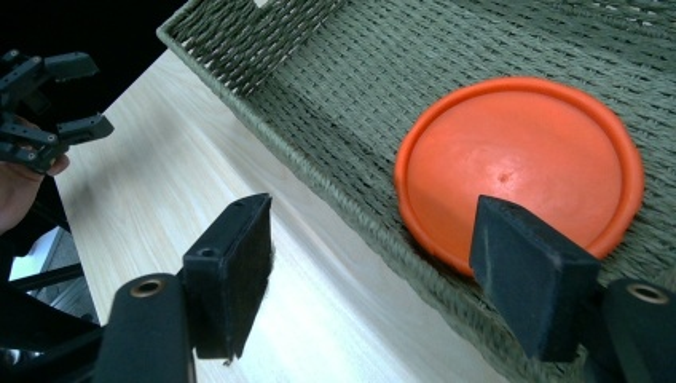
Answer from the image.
- Given the surface at (581, 337) and the surface at (643, 187), return the one farther from the camera.
- the surface at (643, 187)
- So how far away from us is the surface at (106, 288) in this picture? Answer in cm.
- 36.9 centimeters
- Where along the depth axis is the surface at (659, 51), counting from the camera? Answer in cm.
- 24.7 centimeters
- Please tell me the depth of the surface at (24, 264) as seen from the camera. Answer in cm.
- 147.3 centimeters
- How far away from the viewer does the surface at (477, 18) sit? Answer in cm.
- 32.1 centimeters
